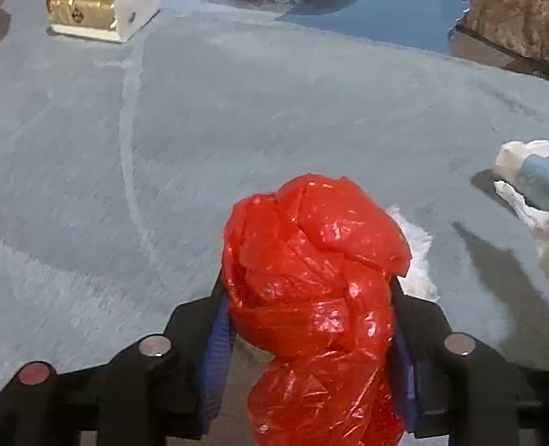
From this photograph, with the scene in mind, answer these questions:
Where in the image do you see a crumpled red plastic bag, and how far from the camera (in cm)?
(316, 322), 8.6 cm

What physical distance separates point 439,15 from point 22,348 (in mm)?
645

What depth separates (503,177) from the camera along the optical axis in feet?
0.812

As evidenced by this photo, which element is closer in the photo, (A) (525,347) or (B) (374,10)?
(A) (525,347)

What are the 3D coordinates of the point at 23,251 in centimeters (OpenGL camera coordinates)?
(-14.7, -2.2, -21.3)

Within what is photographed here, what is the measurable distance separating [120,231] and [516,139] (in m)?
0.310

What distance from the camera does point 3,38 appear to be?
40.6cm

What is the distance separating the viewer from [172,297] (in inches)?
8.01

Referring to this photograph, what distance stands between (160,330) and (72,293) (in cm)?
5.3

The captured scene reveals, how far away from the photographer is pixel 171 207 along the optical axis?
0.243 meters

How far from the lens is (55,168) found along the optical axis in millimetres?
260

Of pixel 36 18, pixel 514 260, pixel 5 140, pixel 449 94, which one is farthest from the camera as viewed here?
pixel 36 18

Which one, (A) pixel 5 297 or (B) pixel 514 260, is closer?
(A) pixel 5 297

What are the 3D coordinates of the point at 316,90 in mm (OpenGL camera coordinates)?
(35, 112, -340)

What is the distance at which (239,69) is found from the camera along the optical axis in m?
0.357

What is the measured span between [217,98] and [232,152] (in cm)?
7.2

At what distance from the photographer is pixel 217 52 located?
378 mm

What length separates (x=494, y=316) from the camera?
197 mm
